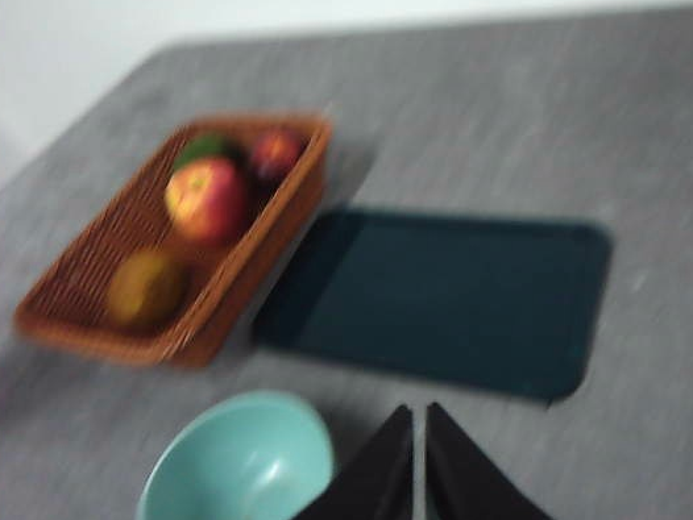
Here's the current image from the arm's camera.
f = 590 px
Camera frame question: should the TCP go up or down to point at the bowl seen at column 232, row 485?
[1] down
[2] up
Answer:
[1]
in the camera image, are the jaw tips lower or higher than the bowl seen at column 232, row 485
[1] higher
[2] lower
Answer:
[1]
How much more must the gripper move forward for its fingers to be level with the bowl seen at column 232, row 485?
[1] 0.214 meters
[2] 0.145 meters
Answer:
[1]
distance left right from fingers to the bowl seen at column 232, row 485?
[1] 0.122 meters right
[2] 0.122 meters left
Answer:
[2]
